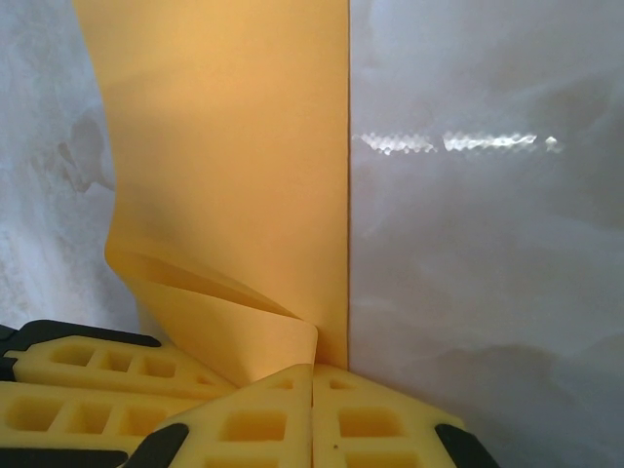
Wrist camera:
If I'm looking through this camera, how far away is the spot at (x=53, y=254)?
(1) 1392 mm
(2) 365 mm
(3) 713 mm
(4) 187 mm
(4)
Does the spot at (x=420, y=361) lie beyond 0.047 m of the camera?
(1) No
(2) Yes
(2)
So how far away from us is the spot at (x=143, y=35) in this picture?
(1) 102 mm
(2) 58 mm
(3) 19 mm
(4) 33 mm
(1)
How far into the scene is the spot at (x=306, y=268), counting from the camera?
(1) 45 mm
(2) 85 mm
(2)
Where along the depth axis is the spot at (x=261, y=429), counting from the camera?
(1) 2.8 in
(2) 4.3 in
(1)
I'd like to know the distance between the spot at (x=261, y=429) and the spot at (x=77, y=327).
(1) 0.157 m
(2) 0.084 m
(2)
